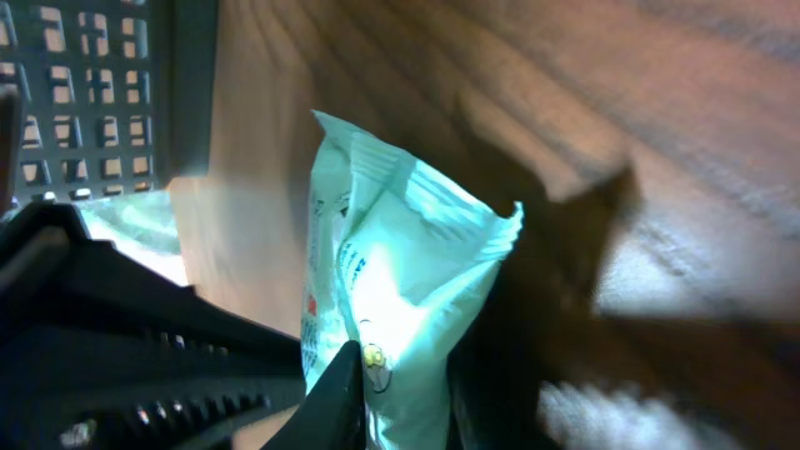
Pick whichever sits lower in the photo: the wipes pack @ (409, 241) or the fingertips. the fingertips
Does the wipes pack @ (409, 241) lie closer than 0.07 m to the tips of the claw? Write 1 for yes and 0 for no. 1
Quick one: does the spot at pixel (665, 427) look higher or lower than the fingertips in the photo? lower
